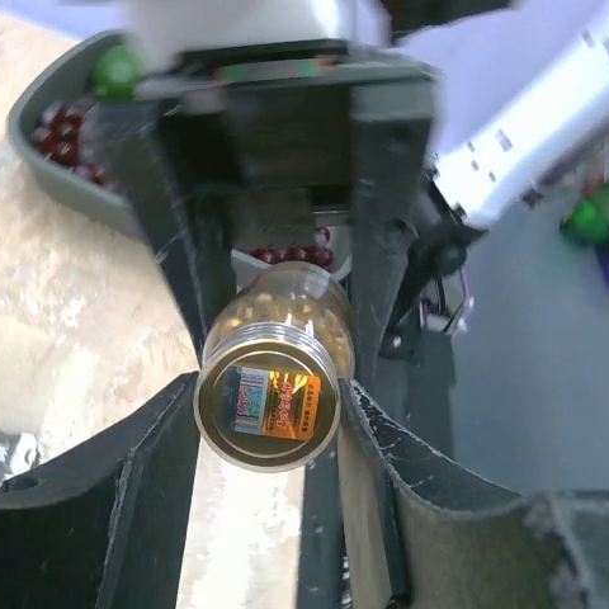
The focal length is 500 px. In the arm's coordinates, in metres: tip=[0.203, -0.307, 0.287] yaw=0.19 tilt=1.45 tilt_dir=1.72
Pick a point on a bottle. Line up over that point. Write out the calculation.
Bottle: pixel (278, 352)
Going straight down, the gripper lands at: (268, 390)
Error right in the image ≈ -0.003 m
Error up in the image ≈ 0.001 m
Image right, in the arm's axes = (cos(yaw), sin(yaw)) = (cos(0.19), sin(0.19)) = (0.982, 0.189)
Image up, in the arm's axes = (-sin(yaw), cos(yaw)) = (-0.189, 0.982)
Move = error right * image right + error up * image up = -0.003 * (0.982, 0.189) + 0.001 * (-0.189, 0.982) = (-0.003, 0.000) m
New position = tip + move = (0.203, -0.307) + (-0.003, 0.000) = (0.200, -0.307) m
Distance to move = sqrt((-0.003)^2 + 0.000^2) = 0.003 m
Already lined up (within 0.02 m)? 0.003 < 0.02, so yes
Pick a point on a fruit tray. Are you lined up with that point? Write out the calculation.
Fruit tray: pixel (47, 114)
Going straight down, the gripper lands at: (268, 390)
Error right in the image ≈ -0.171 m
Error up in the image ≈ 0.356 m
Image right, in the arm's axes = (cos(yaw), sin(yaw)) = (cos(0.19), sin(0.19)) = (0.982, 0.189)
Image up, in the arm's axes = (-sin(yaw), cos(yaw)) = (-0.189, 0.982)
Move = error right * image right + error up * image up = -0.171 * (0.982, 0.189) + 0.356 * (-0.189, 0.982) = (-0.235, 0.317) m
New position = tip + move = (0.203, -0.307) + (-0.235, 0.317) = (-0.032, 0.010) m
Distance to move = sqrt((-0.235)^2 + 0.317^2) = 0.395 m
Lined up (within 0.02 m)? 0.395 >= 0.02, so no
